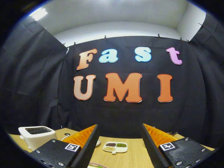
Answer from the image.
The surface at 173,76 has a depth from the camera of 76cm.
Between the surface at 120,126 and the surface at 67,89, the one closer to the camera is the surface at 120,126.
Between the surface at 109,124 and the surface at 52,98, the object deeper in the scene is the surface at 52,98.
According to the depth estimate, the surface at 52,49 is 104cm from the camera.
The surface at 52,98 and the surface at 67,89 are 26cm apart.
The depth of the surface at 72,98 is 102cm.
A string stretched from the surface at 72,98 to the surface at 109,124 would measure 58cm.
